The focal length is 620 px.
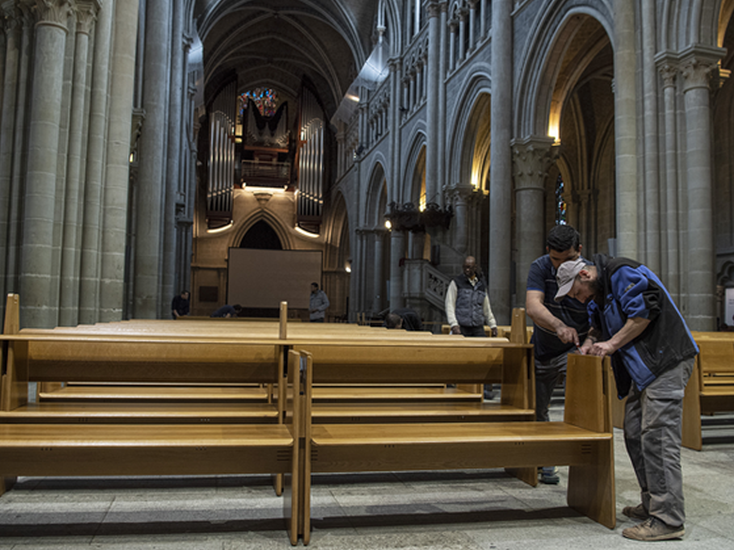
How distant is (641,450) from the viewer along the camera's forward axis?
2.96 metres

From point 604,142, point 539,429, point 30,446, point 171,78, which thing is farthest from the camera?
point 604,142

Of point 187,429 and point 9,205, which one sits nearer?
point 187,429

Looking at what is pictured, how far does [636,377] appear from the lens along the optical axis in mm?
2784

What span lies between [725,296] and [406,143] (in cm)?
1048

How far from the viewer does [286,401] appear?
3389 mm

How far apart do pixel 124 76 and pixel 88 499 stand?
6.22 metres

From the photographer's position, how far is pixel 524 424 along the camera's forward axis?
3.03 meters

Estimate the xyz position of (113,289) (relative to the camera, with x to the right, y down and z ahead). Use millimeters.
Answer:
(-3110, 177, 7656)

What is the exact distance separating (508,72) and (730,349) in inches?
377

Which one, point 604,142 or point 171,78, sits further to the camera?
point 604,142

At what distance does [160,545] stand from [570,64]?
42.2 ft

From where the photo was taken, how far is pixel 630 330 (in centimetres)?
270

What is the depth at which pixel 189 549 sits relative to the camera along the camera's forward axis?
2.35 metres

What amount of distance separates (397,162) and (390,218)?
4563mm

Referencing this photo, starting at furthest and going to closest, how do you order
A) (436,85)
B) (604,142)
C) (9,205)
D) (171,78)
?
(604,142) > (436,85) > (171,78) > (9,205)

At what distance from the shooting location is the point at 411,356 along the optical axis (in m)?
3.24

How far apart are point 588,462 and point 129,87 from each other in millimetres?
7102

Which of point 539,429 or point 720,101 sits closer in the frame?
point 539,429

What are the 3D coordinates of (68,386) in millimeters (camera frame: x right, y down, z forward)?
(-1955, 732, 4092)

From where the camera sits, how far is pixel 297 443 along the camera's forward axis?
2.47m

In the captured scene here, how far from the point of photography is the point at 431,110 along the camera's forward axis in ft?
57.9

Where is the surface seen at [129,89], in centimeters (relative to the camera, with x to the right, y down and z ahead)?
(-296, -230, 776)
